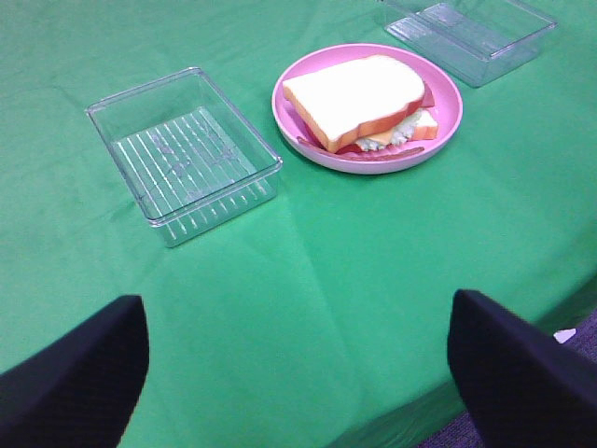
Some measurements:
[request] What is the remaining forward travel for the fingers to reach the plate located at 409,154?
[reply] 34.9 cm.
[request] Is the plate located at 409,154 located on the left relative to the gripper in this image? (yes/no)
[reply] No.
